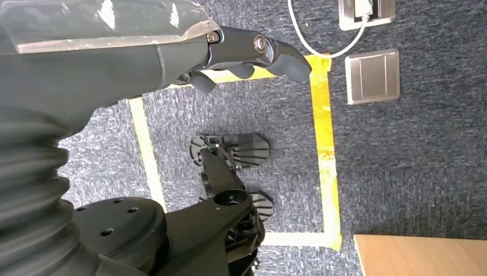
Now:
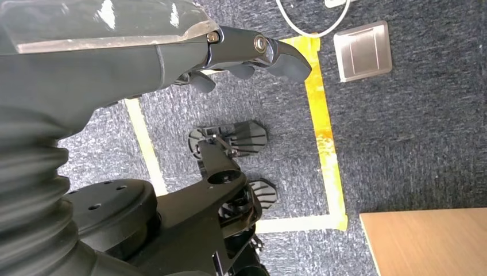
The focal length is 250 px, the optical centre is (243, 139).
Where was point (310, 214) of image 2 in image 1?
[305, 230]
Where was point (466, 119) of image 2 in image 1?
[467, 153]
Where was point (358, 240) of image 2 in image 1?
[350, 260]
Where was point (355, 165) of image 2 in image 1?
[354, 186]
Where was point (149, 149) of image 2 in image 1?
[148, 151]
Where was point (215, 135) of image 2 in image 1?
[217, 144]
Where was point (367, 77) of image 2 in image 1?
[374, 102]
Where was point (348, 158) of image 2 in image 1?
[348, 179]
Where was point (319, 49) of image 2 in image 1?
[329, 70]
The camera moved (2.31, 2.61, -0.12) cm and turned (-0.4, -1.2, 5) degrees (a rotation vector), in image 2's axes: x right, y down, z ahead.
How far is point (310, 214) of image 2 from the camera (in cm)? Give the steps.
In image 1: (305, 230)
Lens distortion: small
With the camera's turn undone = (305, 230) rotated by (0.4, 1.2, -5) degrees = (318, 223)
Parallax in y = 223 − 214 = 9 px, too small to triangulate
Depth by eye ≈ 74.5 cm
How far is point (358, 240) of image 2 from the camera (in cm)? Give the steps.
In image 1: (350, 260)
Lens distortion: small
With the camera's turn undone = (350, 260) rotated by (0.4, 1.2, -5) degrees = (366, 249)
Parallax in y = 249 − 240 = 9 px, too small to triangulate
Depth by eye ≈ 73.0 cm
